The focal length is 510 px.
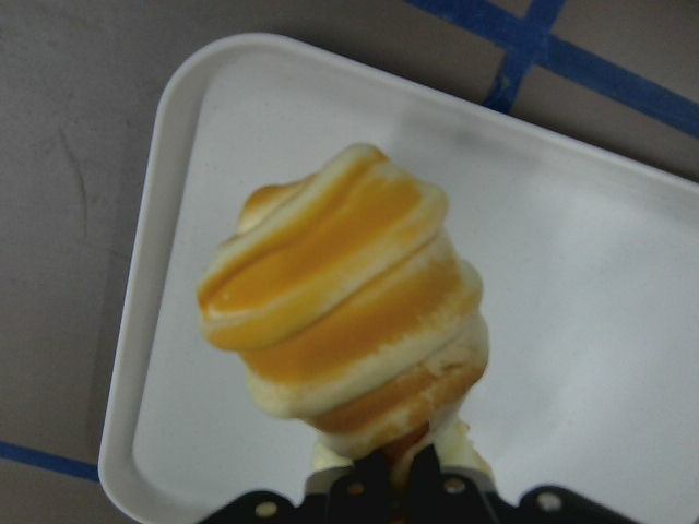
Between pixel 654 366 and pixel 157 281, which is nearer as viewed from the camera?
pixel 157 281

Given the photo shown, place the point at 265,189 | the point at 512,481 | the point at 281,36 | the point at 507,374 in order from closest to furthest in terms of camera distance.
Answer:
the point at 265,189 → the point at 281,36 → the point at 507,374 → the point at 512,481

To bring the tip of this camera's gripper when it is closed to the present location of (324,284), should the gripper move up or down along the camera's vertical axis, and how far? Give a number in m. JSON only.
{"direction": "up", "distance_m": 0.053}

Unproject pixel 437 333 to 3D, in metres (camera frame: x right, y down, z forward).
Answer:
(0.019, 0.015, 0.111)

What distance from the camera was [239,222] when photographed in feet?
0.396

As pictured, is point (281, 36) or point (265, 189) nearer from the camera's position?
point (265, 189)

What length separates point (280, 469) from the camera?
0.238m

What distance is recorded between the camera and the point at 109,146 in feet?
0.577

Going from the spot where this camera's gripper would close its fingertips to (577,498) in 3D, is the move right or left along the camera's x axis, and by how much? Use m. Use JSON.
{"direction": "right", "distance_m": 0.036}

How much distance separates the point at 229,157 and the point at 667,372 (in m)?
0.207

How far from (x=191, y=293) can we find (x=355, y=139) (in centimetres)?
8.7

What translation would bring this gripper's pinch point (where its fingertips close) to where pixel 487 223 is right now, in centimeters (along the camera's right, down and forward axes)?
(3.9, -7.3, 3.0)

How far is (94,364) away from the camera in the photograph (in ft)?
0.701

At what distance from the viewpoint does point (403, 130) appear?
17.4 centimetres

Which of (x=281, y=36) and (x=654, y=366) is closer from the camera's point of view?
(x=281, y=36)

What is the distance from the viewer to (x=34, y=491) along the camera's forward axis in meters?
0.243

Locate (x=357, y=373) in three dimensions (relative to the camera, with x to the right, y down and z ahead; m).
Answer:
(0.001, 0.024, 0.109)

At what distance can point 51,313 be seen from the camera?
0.667 feet

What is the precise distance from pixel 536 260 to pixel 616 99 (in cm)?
6.3

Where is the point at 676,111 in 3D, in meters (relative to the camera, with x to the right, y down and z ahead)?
(0.114, -0.053, 0.176)

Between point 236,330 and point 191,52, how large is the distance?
0.335 feet

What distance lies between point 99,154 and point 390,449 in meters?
0.140

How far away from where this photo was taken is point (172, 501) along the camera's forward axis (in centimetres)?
24.1

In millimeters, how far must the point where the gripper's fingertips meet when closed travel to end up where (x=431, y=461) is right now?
37

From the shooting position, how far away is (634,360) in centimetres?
22.0

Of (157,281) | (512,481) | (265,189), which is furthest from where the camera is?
(512,481)

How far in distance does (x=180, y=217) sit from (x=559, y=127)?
13.9 centimetres
